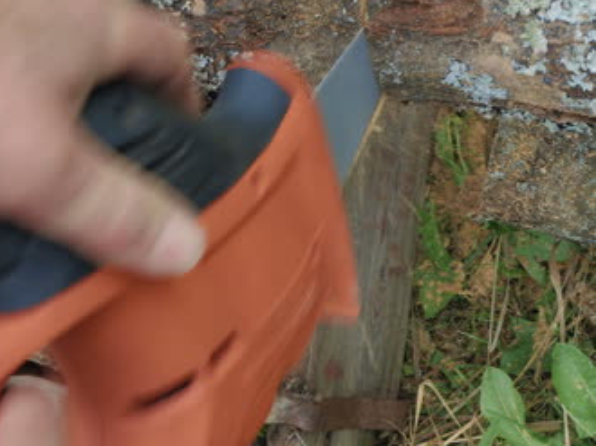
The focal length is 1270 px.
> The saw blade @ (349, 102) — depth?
I'd estimate 29.3 in.
